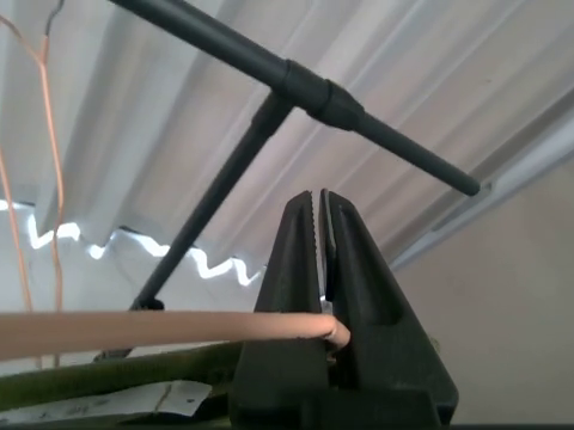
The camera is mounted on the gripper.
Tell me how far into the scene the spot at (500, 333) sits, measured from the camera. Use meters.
1.061 m
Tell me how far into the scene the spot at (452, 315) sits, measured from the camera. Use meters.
1.179 m
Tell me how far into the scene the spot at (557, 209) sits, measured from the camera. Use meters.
1.063 m
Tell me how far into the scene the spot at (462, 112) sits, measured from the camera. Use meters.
1.215 m
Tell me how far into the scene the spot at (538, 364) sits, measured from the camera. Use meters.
0.970 m
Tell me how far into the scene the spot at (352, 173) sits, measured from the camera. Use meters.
1.351 m
